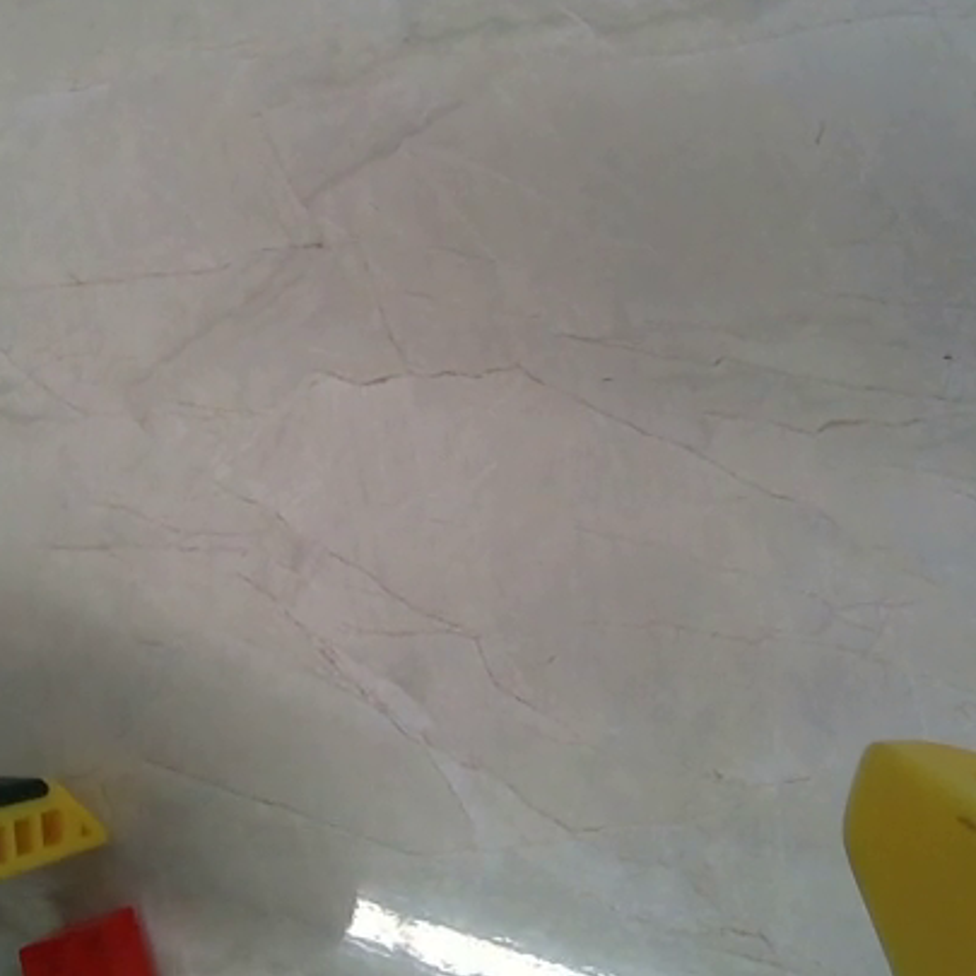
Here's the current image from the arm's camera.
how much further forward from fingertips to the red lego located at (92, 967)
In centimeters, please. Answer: Approx. 12.0cm.
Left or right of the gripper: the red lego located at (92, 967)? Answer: Left.
